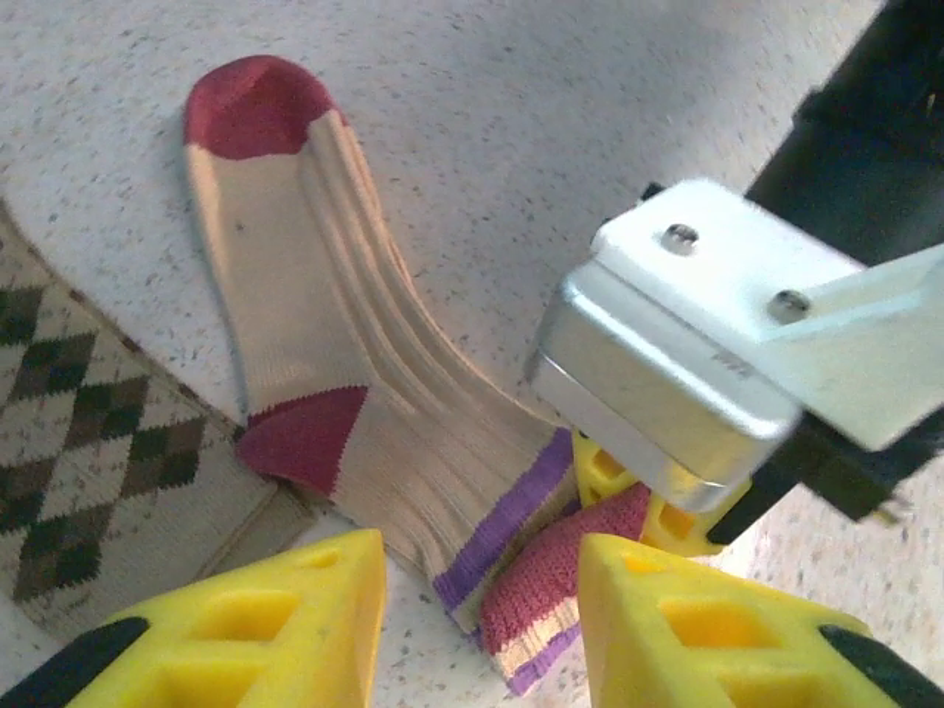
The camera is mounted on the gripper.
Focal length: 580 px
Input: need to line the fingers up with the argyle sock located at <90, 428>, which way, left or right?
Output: left
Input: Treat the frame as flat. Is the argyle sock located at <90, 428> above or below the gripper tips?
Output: above
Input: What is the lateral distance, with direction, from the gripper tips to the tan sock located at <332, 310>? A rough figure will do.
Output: 0.06 m left
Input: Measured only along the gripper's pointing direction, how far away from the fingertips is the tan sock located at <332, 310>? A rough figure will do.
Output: 0.15 m
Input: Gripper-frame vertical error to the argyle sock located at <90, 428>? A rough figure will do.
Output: 0.04 m down
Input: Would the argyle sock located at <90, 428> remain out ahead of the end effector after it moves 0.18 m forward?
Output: no
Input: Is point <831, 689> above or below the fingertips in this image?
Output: below
